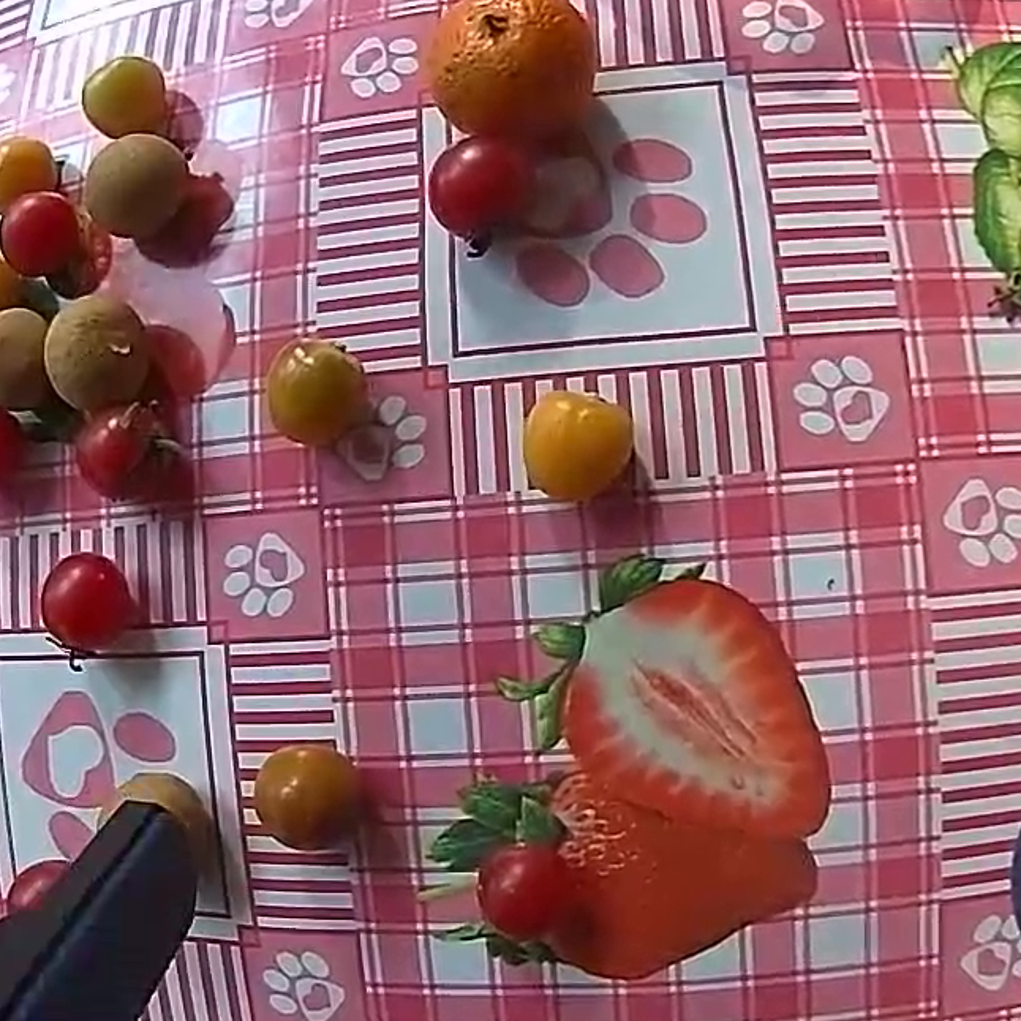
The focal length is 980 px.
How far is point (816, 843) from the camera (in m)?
0.187
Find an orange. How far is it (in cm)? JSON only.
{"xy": [514, 51], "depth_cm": 17.8}
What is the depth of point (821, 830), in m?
0.188
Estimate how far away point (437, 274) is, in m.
0.204
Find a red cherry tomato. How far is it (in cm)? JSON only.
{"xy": [84, 601], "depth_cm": 19.0}
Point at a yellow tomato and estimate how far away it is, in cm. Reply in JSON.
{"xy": [576, 444], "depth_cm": 18.3}
